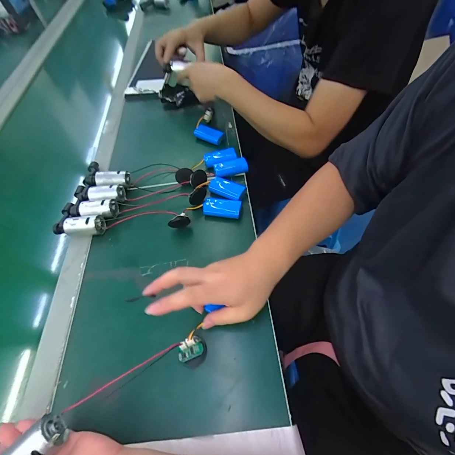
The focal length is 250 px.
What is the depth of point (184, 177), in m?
0.482
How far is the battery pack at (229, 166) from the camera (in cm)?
50.3
